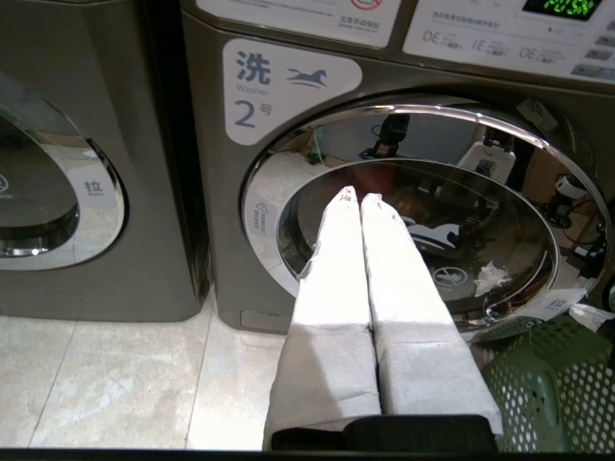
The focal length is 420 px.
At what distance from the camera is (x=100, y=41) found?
0.480m

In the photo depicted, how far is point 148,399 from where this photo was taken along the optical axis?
1059mm

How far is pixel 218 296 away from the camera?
102.8 cm

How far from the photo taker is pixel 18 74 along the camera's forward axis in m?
0.511

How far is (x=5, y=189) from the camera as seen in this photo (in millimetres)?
695

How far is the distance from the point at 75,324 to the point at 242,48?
3.252 ft

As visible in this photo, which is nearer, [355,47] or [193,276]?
[355,47]

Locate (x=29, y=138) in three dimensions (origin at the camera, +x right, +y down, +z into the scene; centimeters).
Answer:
(-39.0, -12.9, 60.0)

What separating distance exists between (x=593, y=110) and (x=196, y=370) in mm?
1020

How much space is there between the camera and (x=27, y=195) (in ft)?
2.325

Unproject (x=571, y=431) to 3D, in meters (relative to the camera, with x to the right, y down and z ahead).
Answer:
(0.678, 0.518, 1.055)

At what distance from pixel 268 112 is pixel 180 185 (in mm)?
283

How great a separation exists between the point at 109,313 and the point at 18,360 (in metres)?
0.252

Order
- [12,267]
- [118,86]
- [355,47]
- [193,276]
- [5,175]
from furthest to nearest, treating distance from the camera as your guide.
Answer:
[193,276], [12,267], [5,175], [118,86], [355,47]

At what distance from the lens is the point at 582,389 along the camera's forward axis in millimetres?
1050

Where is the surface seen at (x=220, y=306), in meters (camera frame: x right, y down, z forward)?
(-0.225, 0.192, 1.078)

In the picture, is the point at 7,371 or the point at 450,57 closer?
the point at 450,57

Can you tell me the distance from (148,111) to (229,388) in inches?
30.09

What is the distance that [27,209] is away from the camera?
2.430ft

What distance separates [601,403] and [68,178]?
123.3 centimetres

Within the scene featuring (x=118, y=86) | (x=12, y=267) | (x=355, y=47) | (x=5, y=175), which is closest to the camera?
(x=355, y=47)

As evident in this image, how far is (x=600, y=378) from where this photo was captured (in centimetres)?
99.6

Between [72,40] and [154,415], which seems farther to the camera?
[154,415]
